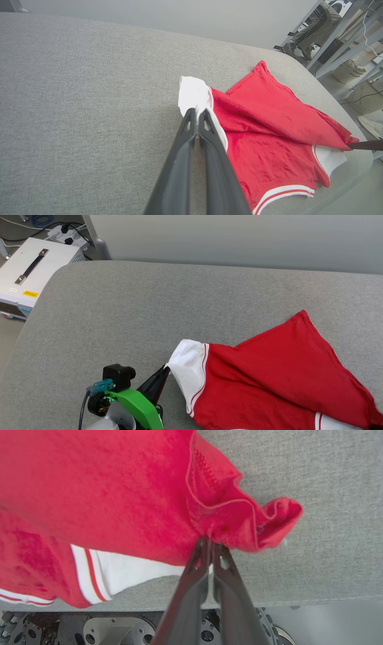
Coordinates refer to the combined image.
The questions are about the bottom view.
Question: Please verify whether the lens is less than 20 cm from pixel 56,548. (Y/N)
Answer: Y

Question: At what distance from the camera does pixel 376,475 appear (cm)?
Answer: 10.2 cm

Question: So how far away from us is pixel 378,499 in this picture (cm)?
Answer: 10.6 cm

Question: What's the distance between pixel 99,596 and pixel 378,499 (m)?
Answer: 0.187 m

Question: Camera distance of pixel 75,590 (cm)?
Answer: 14.7 cm

